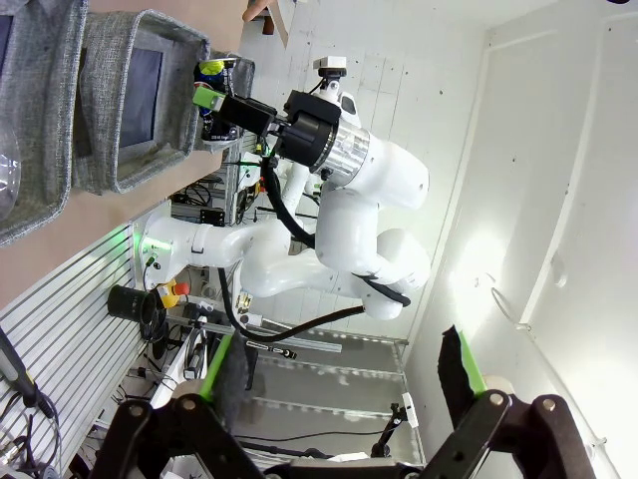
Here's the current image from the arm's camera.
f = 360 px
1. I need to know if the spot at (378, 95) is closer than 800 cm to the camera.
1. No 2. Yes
2
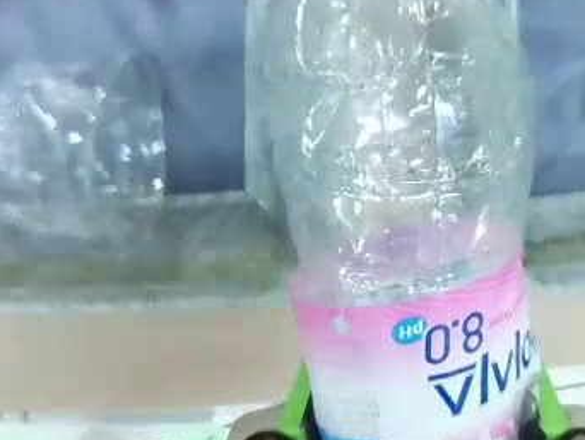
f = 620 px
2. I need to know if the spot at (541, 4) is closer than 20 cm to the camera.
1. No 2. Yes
1
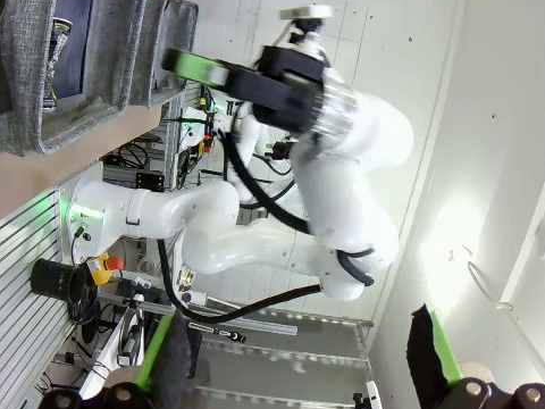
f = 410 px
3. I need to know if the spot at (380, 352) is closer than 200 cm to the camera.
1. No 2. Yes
1
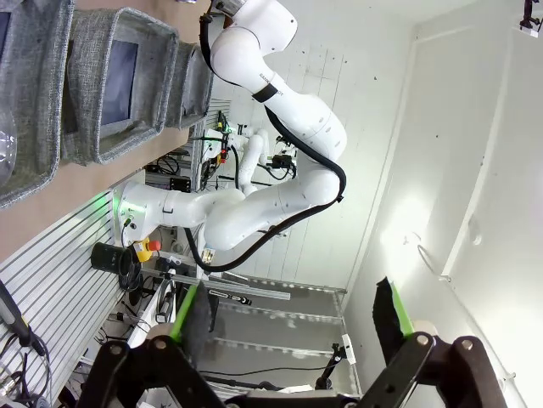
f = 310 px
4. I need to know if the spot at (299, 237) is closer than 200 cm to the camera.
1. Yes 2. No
2
